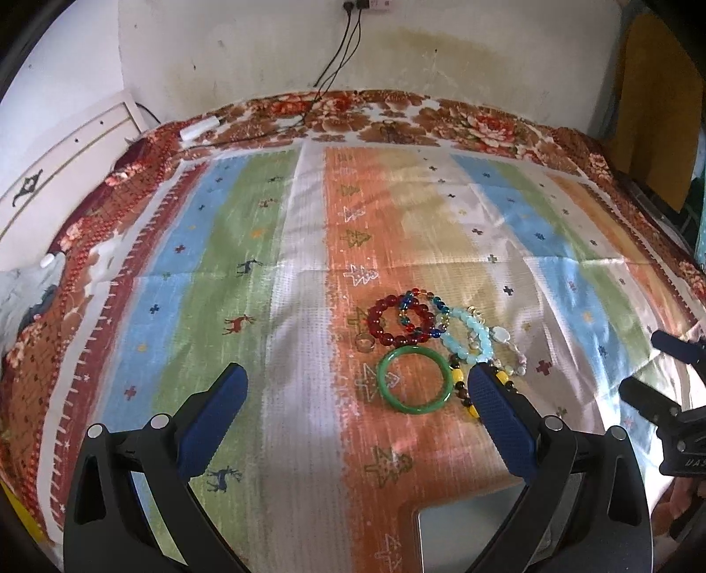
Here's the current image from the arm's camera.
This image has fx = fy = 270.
Looking at the point at (236,160) and the point at (528,263), what sits nearer the lens is the point at (528,263).
Looking at the point at (287,171) and the point at (463,403), what sits nearer the lens is the point at (463,403).
Looking at the point at (336,373) and the point at (500,269), what sits nearer the lens is the point at (336,373).
From where the picture was taken, the point at (406,205) is about 17.0 inches away.
